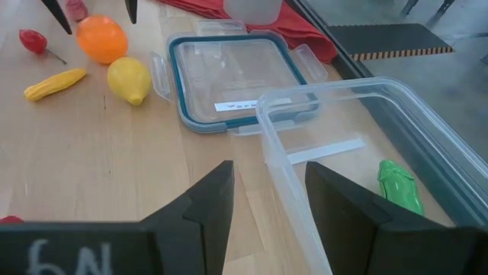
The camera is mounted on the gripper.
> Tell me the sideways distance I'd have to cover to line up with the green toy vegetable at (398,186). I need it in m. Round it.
Right by 0.13 m.
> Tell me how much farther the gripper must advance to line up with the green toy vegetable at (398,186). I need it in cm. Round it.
10 cm.
